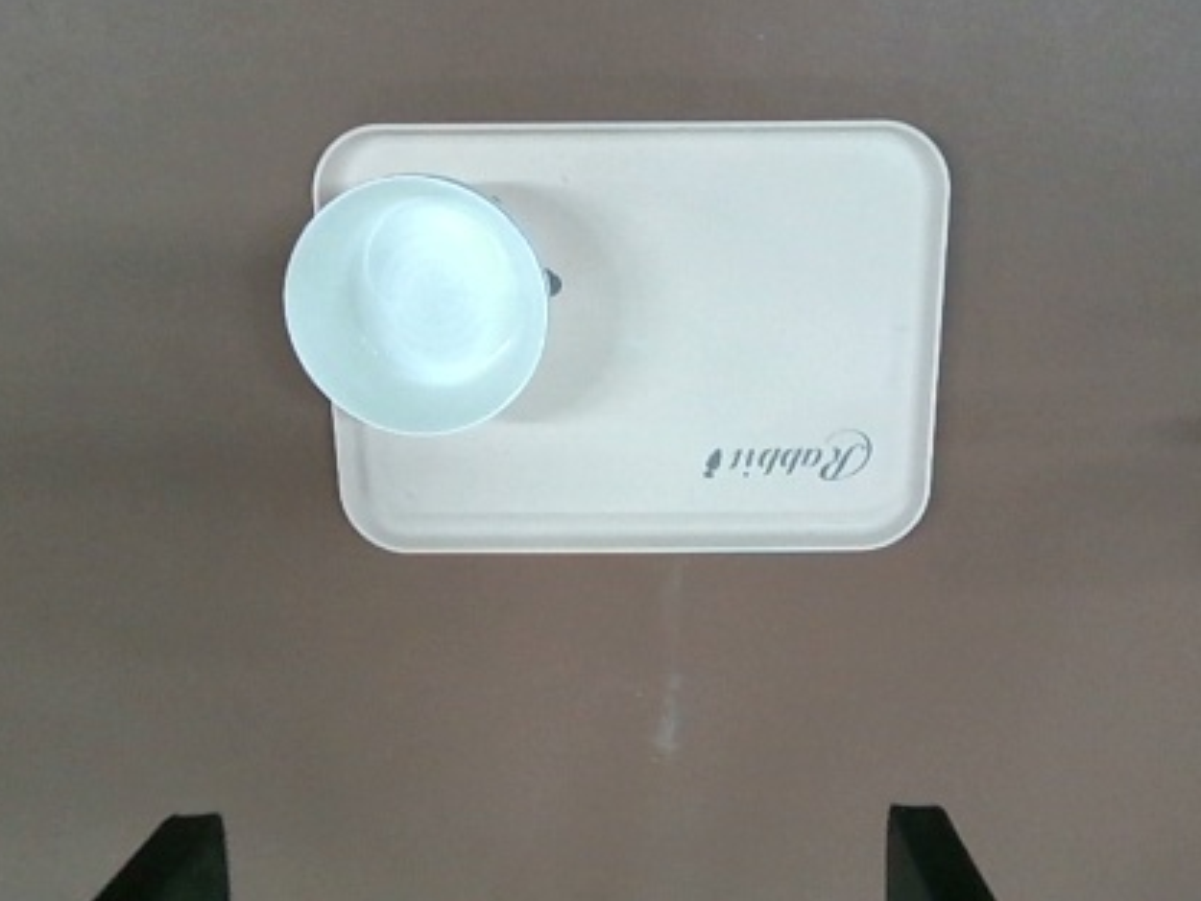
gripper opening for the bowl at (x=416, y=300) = 120 mm
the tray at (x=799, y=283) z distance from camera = 557 mm
